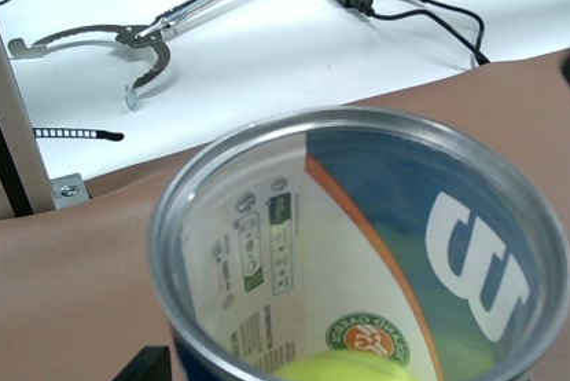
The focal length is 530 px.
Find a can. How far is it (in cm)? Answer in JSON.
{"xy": [359, 299], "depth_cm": 17.0}
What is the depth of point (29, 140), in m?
0.323
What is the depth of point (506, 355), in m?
0.131
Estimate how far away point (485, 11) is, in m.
0.766
